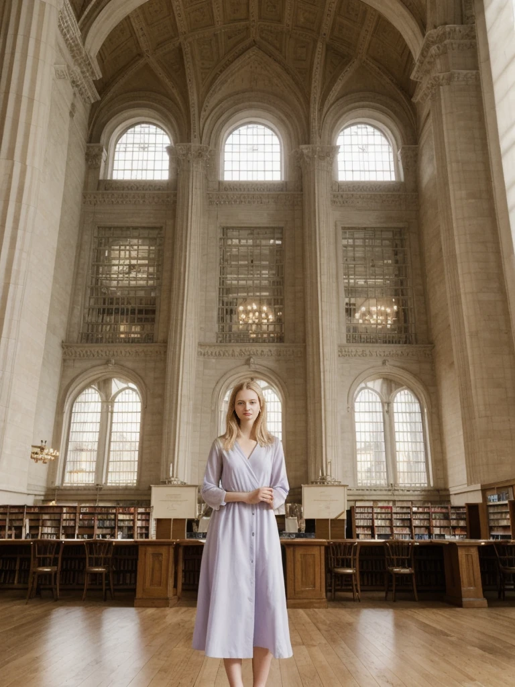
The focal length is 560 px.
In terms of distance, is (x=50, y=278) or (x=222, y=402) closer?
(x=50, y=278)

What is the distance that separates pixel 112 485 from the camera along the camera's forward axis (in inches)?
643

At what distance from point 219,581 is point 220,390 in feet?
47.6

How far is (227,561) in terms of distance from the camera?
8.75 feet

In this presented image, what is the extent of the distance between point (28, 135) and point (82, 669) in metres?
10.2

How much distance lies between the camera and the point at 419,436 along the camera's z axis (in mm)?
16984

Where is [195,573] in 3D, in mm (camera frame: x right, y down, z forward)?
(-1033, 3836, 9352)

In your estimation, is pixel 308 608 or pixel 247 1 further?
pixel 247 1

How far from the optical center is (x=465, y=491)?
46.1 ft

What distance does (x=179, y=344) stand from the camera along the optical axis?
1667 centimetres

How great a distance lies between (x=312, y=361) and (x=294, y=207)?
18.5ft

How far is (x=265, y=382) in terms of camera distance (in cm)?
1756

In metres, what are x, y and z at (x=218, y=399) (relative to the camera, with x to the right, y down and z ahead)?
(-1.19, 1.70, 17.06)

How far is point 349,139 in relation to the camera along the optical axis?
66.2 ft

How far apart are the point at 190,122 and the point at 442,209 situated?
9.93 metres

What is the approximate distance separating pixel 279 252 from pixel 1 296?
10.2m

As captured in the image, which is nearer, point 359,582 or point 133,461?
point 359,582

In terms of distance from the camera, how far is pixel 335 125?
19953mm

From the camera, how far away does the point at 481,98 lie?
1393cm

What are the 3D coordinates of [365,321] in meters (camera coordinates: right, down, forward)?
(3.44, -0.70, 17.94)

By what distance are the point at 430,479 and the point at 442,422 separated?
170 centimetres

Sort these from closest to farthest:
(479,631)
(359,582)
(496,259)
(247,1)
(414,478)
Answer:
(479,631), (359,582), (496,259), (414,478), (247,1)

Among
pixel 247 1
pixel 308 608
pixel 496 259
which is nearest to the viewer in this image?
pixel 308 608
